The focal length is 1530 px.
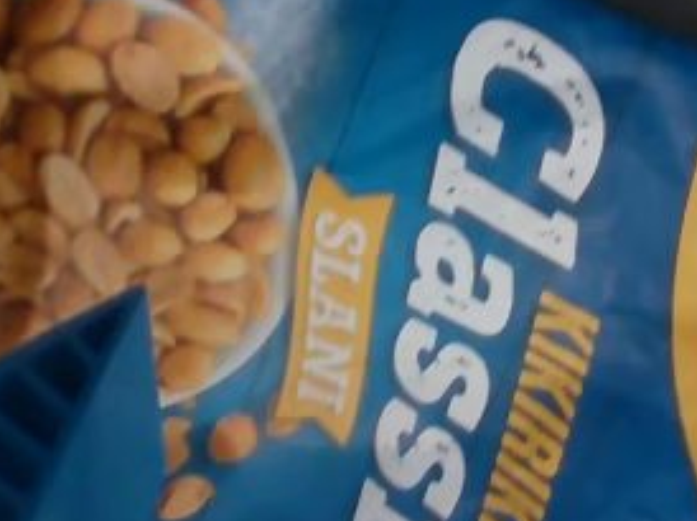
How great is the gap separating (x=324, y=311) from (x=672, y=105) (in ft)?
0.25

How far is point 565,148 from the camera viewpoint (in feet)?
0.88

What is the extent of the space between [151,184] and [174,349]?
0.04 metres

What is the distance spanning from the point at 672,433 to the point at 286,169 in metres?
0.09

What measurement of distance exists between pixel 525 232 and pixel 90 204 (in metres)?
0.08

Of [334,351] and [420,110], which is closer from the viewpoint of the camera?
[420,110]

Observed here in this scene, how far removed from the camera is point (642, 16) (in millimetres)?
280

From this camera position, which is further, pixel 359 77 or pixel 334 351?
pixel 334 351

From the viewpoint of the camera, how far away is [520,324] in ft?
0.93

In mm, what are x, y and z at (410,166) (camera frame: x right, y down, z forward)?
(11, -17, 273)

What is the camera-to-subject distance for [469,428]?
0.29 meters

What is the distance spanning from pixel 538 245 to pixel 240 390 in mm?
67

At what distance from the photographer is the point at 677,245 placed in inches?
10.62

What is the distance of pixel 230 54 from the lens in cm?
27.3

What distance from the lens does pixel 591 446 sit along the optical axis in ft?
0.93

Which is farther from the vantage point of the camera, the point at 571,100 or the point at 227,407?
the point at 227,407

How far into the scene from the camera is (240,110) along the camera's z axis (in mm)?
276

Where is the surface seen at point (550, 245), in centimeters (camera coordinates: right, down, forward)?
(3.6, -0.3, 27.5)

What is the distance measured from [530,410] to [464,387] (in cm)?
1.3

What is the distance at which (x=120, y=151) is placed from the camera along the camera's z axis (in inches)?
11.07

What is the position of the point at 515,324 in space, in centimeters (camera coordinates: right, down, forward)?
(3.1, 1.2, 28.2)
